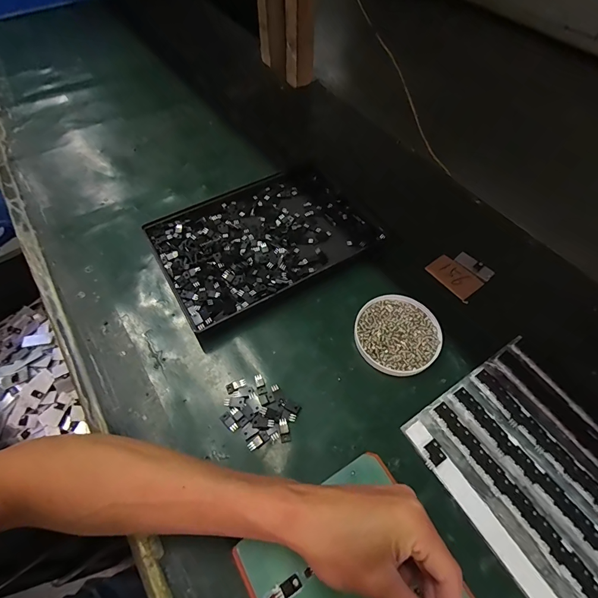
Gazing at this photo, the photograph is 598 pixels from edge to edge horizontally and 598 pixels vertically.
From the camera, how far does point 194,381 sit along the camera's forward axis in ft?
1.294

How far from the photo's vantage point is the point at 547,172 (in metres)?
1.813

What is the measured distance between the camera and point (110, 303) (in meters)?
0.451

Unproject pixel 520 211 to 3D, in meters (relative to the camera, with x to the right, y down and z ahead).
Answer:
(1.187, -0.470, 1.893)

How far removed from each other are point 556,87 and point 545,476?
207.3 centimetres

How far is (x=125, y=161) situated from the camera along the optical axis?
1.938 ft

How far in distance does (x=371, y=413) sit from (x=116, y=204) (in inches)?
18.84

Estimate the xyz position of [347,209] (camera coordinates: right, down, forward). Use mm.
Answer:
(72, -133, 525)

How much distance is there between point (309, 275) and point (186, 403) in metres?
0.207

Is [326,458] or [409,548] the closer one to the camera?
[409,548]

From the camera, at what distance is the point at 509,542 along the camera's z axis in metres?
0.307

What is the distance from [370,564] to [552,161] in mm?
2180

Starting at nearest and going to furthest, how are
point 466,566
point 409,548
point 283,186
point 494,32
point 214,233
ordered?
point 409,548
point 466,566
point 214,233
point 283,186
point 494,32

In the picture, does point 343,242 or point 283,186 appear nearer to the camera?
point 343,242

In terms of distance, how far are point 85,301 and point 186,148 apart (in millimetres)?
319

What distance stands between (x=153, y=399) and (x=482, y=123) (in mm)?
2148

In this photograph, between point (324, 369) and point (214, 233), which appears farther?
point (214, 233)

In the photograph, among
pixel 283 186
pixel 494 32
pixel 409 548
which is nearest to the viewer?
pixel 409 548

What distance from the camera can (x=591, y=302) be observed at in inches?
17.90

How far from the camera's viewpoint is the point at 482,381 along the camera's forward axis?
385 millimetres

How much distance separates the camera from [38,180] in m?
0.569

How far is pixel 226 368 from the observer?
40.6 centimetres

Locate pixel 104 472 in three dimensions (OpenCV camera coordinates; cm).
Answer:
(-15.5, 13.8, 28.1)
